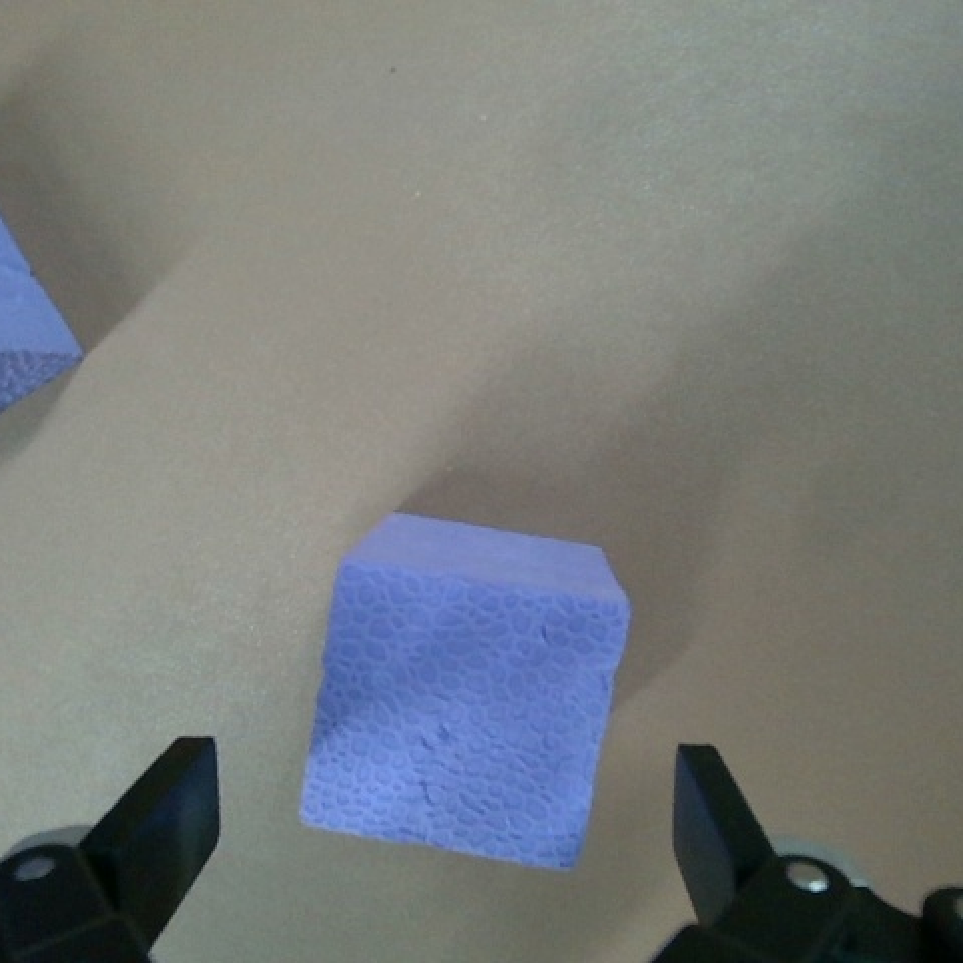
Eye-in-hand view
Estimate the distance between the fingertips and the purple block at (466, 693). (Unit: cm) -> Around 2.4cm.
